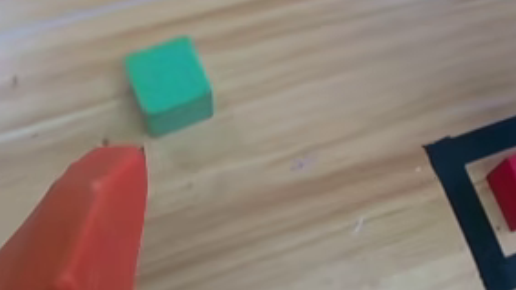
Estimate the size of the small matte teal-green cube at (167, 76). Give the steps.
True span ≈ 5.2 cm
Edges: (156, 47), (186, 127)
Span in pixels = √((186 - 156)² + (127 - 47)²) = 85 px
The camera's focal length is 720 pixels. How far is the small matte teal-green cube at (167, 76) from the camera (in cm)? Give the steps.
Distance from the camera = focal length · true span / span in pixels = 720 · 5.2 / 85 = 44.0 cm
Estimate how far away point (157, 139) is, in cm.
44.3
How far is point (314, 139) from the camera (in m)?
0.455
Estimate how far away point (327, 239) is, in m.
0.434
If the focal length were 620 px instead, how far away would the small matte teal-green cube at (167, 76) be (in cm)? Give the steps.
Distance from the camera = focal length · true span / span in pixels = 620 · 5.2 / 85 = 37.9 cm
